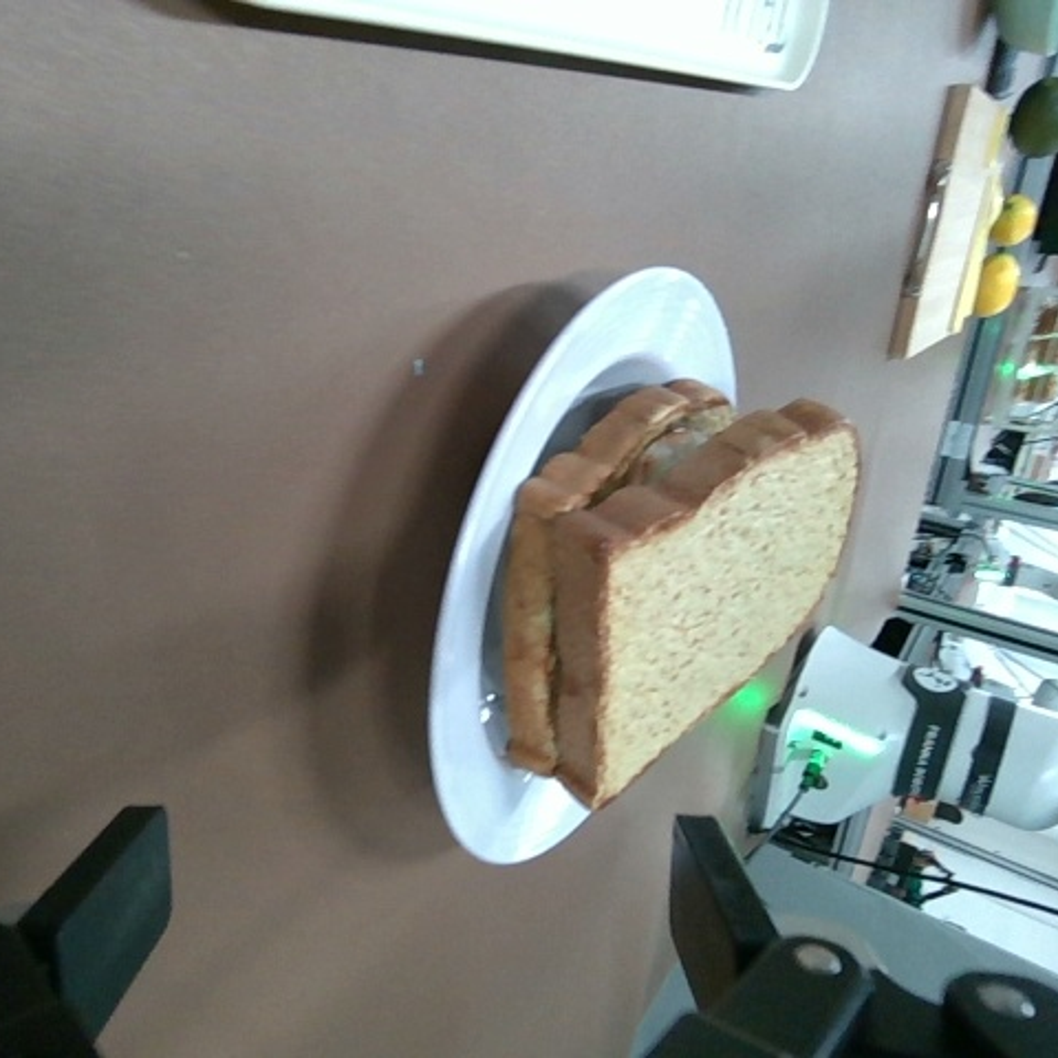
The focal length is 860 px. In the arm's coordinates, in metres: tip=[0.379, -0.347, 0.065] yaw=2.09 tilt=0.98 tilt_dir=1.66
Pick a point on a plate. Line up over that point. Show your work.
Plate: at (655, 329)
Going straight down, the gripper lands at: (184, 726)
Error right in the picture ≈ 0.179 m
Error up in the picture ≈ 0.067 m
Picture right, in the arm's axes = (cos(yaw), sin(yaw)) = (cos(2.09), sin(2.09)) = (-0.496, 0.868)
Picture up, in the arm's axes = (-sin(yaw), cos(yaw)) = (-0.868, -0.496)
Move = error right × picture right + error up × picture up = 0.179 × (-0.496, 0.868) + 0.067 × (-0.868, -0.496) = (-0.147, 0.122) m
New position = tip + move = (0.379, -0.347) + (-0.147, 0.122) = (0.232, -0.225) m
Length of the move = √((-0.147)² + 0.122²) = 0.191 m
Lined up to begin with (within 0.02 m)? 0.191 ≥ 0.02, so no
